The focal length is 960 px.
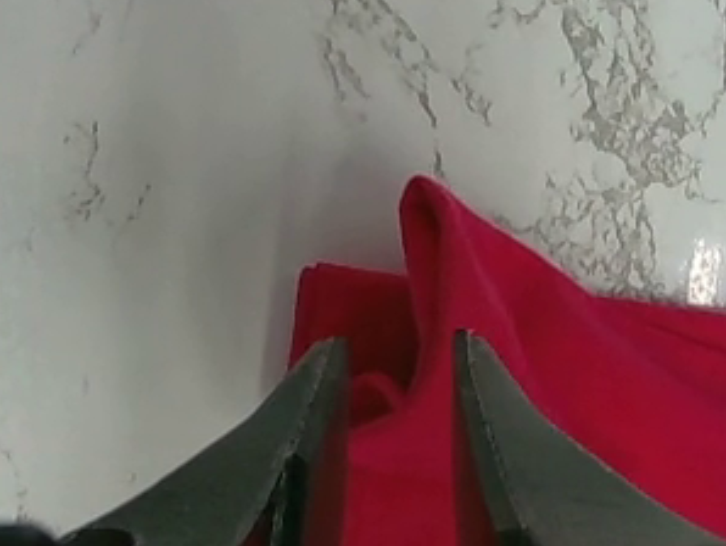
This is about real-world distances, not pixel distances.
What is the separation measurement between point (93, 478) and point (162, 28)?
3.50 inches

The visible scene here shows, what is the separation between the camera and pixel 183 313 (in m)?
0.191

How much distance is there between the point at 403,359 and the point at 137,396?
54 millimetres

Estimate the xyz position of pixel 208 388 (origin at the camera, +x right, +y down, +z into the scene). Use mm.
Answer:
(-31, 23, 195)

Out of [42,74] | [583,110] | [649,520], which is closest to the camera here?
[649,520]

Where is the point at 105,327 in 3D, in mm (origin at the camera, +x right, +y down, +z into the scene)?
(-50, 10, 188)

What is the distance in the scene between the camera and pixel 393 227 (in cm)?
20.0

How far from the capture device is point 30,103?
17.8 cm

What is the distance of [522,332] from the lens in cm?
20.4

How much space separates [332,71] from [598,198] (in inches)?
2.62

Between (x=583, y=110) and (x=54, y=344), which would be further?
(x=583, y=110)

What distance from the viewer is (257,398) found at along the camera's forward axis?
0.650 feet

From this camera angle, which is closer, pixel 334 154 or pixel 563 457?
pixel 563 457

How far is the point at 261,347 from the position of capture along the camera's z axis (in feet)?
0.645

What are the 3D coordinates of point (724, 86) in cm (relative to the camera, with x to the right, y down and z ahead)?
(8.4, -4.3, 21.6)

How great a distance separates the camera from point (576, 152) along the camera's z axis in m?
0.209

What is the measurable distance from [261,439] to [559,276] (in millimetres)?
115

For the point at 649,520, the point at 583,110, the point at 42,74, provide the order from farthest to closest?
the point at 583,110 → the point at 42,74 → the point at 649,520

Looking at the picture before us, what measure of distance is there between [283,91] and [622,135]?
0.077 metres

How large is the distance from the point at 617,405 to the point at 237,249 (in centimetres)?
9.1

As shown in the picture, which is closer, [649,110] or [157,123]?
[157,123]

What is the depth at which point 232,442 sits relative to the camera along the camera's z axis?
0.345 ft

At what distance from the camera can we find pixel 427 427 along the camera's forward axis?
0.193 metres
